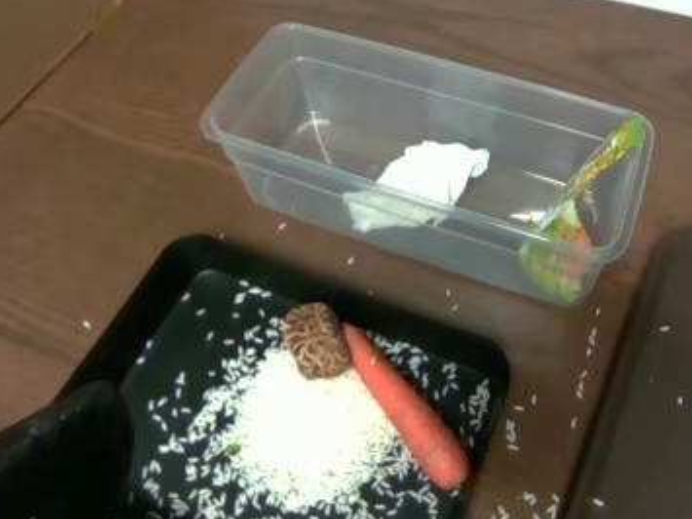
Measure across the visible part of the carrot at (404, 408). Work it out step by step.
Real size: about 13.3 cm
Opposite edges: (343, 326), (460, 482)
Apparent size = sqrt((460 - 343)^2 + (482 - 326)^2) = 195 px
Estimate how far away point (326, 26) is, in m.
0.678
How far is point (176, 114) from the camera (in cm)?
60.6
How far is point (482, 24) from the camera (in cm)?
67.6
